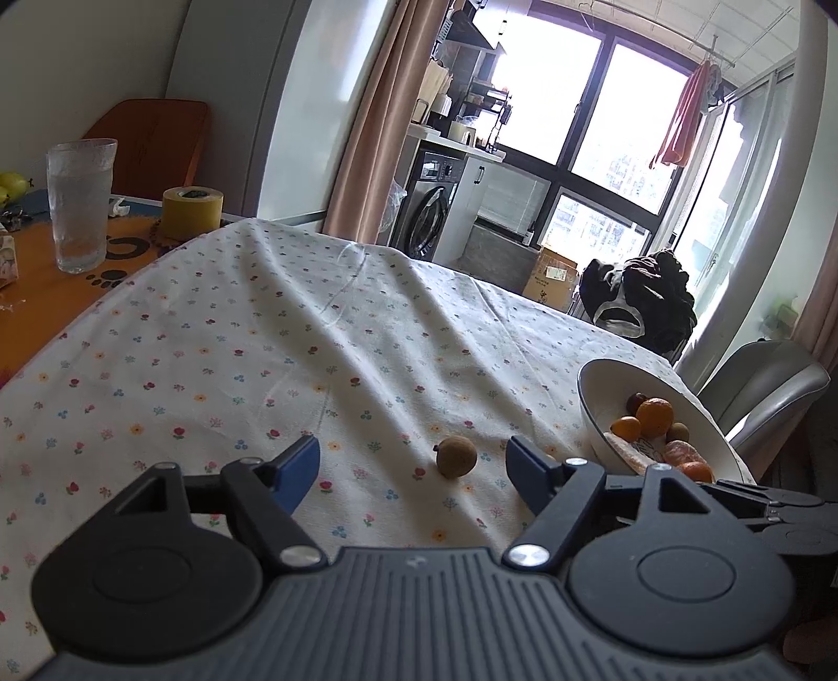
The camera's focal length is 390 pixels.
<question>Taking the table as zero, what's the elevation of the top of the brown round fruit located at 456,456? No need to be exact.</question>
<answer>It reaches 0.02 meters.</answer>
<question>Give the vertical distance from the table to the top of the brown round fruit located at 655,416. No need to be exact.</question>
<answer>Its top is 0.04 meters up.</answer>
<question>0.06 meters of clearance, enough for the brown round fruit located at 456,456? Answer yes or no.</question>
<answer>yes</answer>
